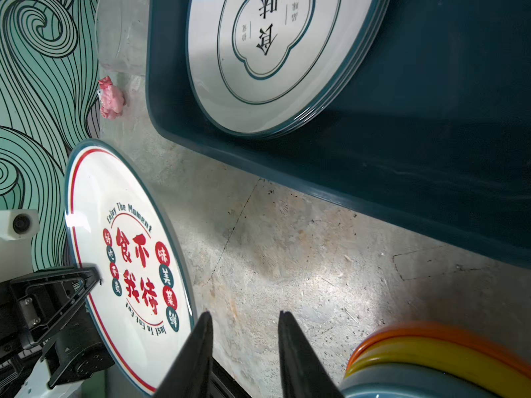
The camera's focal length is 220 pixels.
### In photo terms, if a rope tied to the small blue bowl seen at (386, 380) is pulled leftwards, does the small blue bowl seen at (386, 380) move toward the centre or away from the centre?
toward the centre

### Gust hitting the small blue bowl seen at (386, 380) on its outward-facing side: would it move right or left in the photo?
left

